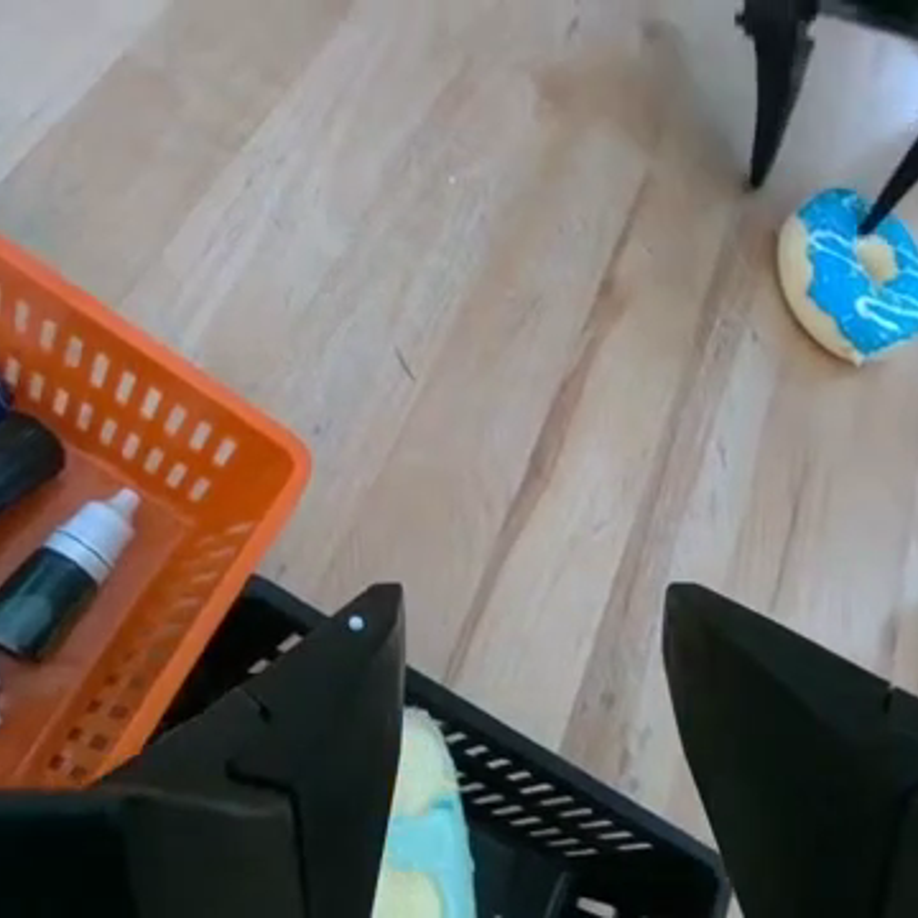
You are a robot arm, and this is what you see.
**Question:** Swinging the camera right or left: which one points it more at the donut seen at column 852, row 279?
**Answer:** right

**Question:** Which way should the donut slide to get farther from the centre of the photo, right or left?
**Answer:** right

